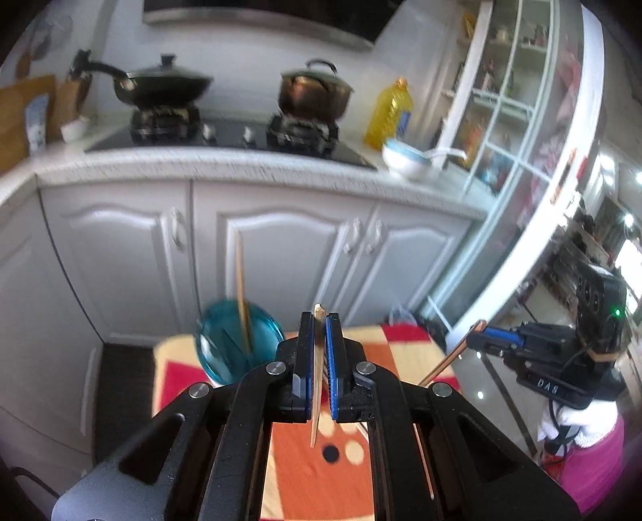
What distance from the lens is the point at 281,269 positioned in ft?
2.19

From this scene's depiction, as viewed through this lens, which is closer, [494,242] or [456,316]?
[494,242]

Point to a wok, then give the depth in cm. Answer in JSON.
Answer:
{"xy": [161, 86], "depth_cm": 39.6}

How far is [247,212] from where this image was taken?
528 millimetres

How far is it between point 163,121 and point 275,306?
0.67m

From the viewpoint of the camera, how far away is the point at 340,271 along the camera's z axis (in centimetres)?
73.9

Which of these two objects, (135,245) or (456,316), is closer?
(135,245)

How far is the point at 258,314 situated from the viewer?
33.2cm

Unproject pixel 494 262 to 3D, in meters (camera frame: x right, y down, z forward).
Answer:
(0.791, 0.002, 0.900)

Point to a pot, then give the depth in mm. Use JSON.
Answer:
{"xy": [313, 94], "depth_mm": 560}

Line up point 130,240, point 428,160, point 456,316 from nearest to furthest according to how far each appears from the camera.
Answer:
point 130,240, point 428,160, point 456,316

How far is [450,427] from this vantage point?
0.161 feet

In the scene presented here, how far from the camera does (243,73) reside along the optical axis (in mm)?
718

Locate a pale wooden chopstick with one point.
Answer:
(317, 401)

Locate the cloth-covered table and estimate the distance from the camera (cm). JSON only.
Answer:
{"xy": [401, 341], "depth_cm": 51.4}

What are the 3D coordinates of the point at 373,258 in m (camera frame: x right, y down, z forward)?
(0.171, -0.012, 0.743)

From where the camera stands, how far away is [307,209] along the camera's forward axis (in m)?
0.57

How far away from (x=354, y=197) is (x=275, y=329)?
1.245ft

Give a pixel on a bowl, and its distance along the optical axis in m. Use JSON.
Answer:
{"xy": [401, 160], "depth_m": 0.578}

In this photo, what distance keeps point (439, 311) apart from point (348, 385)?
1.06m

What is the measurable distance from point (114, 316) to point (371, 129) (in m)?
1.23

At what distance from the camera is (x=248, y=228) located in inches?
21.88

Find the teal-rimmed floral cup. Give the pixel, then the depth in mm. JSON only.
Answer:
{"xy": [235, 349], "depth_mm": 327}
